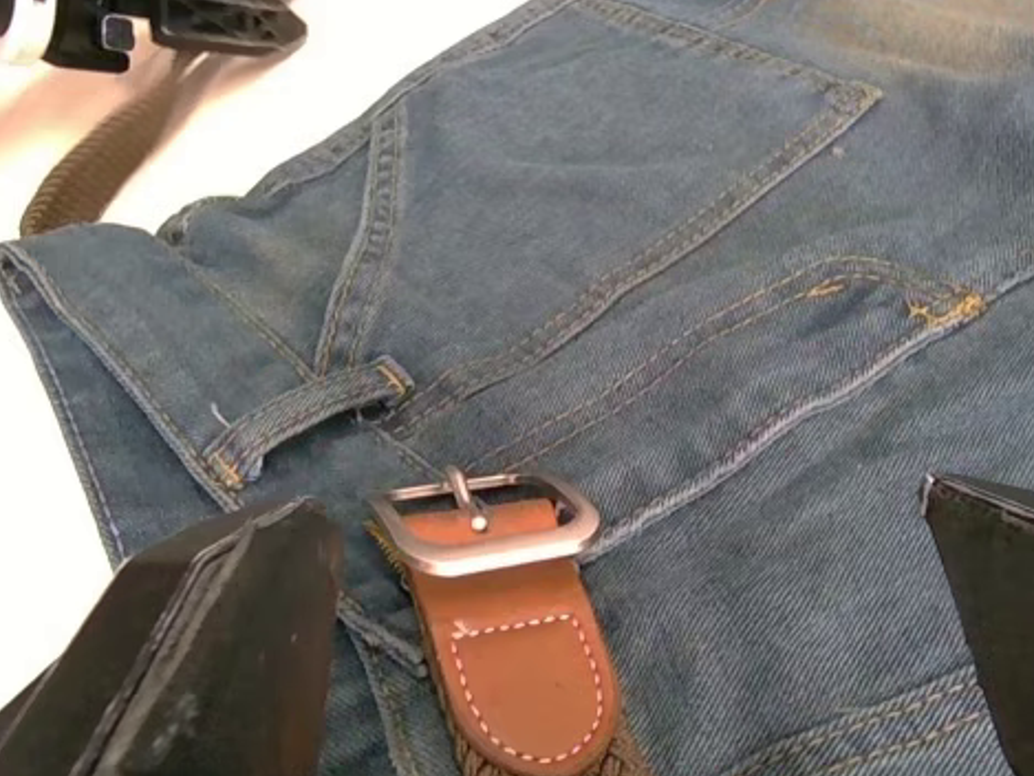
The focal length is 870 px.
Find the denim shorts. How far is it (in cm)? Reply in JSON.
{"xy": [790, 217], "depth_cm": 24.7}
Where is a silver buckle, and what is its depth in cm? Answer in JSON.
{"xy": [492, 552], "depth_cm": 15.4}
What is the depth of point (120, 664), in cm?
6.1
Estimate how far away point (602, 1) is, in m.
0.341
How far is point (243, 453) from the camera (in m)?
0.192
